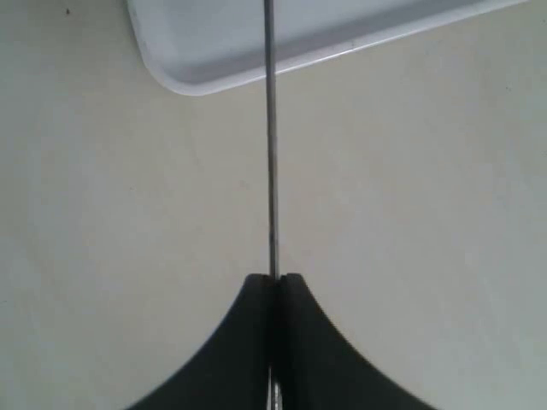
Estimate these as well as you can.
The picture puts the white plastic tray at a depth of 249 mm.
